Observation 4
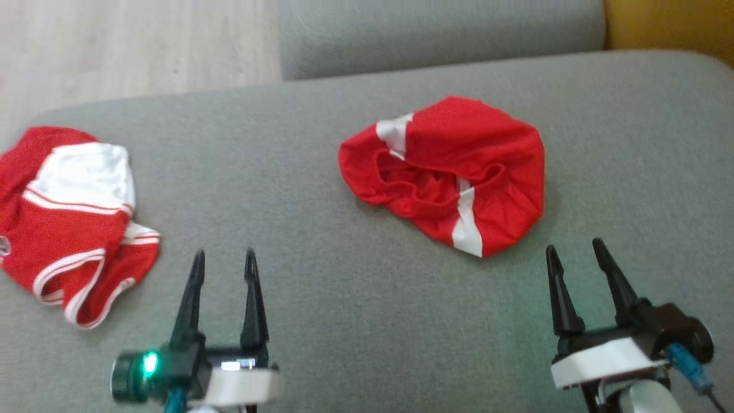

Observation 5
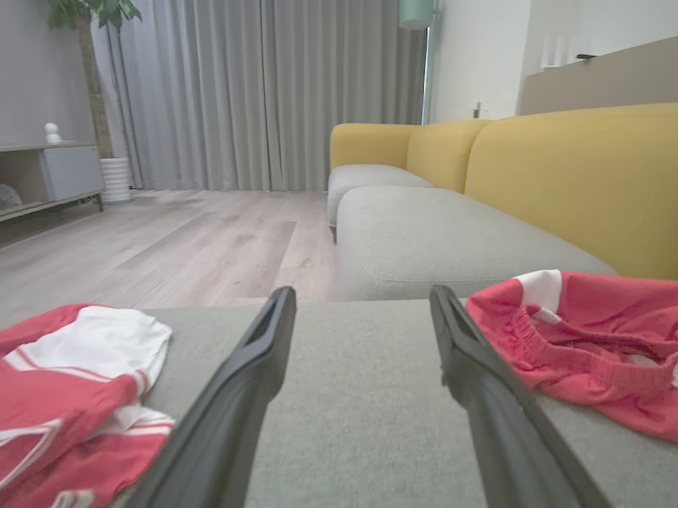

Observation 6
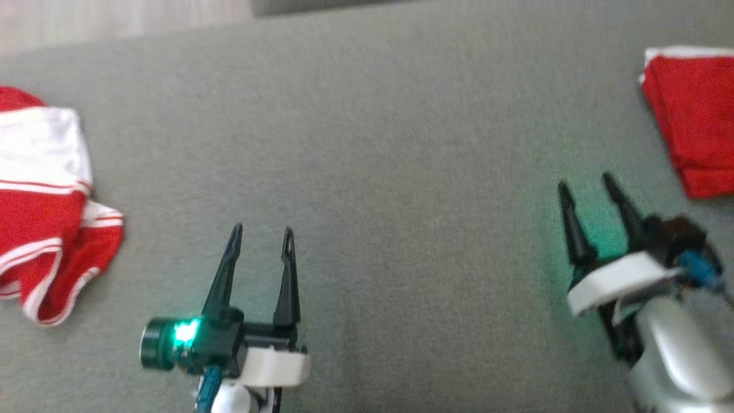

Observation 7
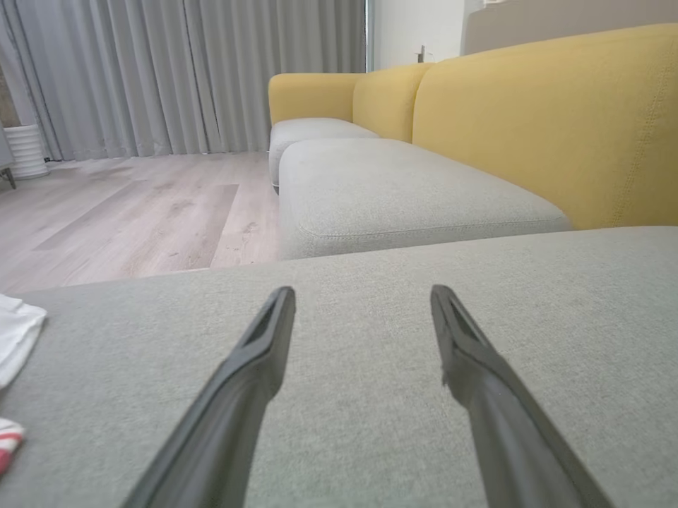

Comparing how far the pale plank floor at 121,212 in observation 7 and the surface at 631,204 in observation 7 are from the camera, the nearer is the surface at 631,204 in observation 7.
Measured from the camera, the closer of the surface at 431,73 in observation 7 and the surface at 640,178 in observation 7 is the surface at 640,178 in observation 7.
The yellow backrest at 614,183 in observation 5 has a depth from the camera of 73.8 cm.
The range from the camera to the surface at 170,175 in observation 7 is 256.4 cm.
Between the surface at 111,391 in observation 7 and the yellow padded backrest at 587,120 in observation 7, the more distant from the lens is the yellow padded backrest at 587,120 in observation 7.
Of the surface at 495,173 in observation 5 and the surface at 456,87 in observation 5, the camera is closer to the surface at 495,173 in observation 5.
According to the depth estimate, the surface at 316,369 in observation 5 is 30.6 cm from the camera.
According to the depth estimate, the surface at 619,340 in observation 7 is 22.9 cm from the camera.
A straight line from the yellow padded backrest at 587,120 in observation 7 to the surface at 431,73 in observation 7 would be 90.0 cm long.
